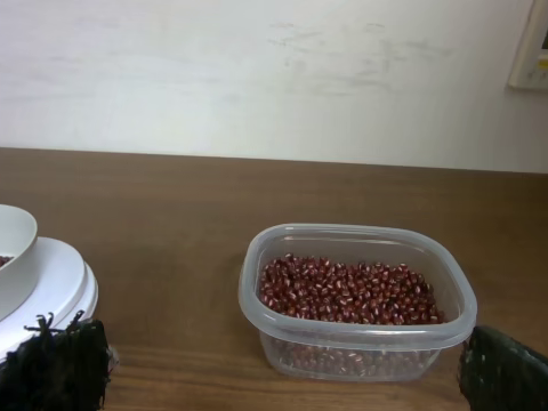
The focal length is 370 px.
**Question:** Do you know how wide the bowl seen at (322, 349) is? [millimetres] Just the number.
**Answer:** 154

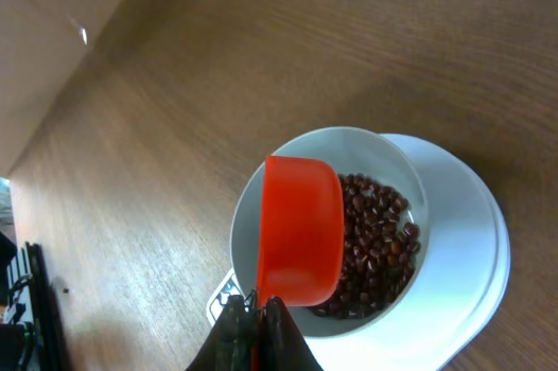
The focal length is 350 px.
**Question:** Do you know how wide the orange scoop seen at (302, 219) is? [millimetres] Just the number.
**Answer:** 26

